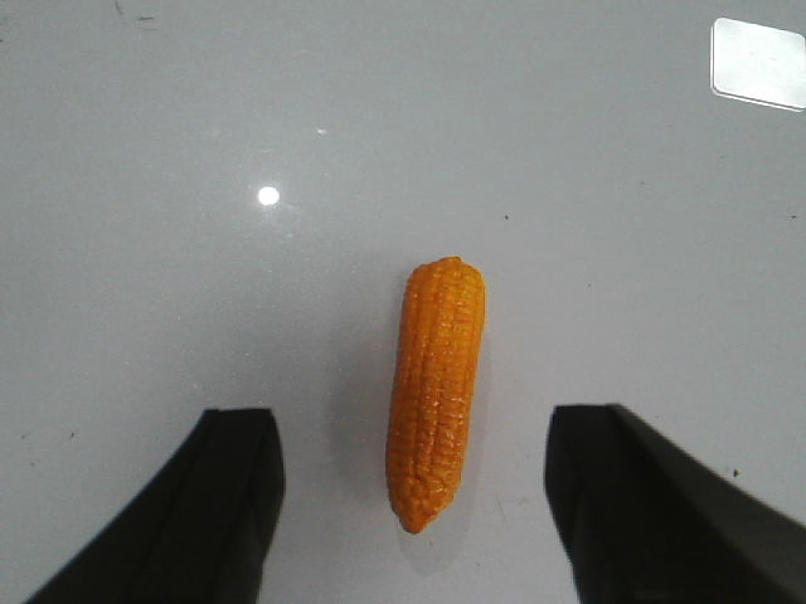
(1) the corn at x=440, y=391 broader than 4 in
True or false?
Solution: false
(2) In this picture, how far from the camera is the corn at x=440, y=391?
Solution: I'd say 29.6 cm.
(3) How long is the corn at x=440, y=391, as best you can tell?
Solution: Somewhere around 13.7 cm.
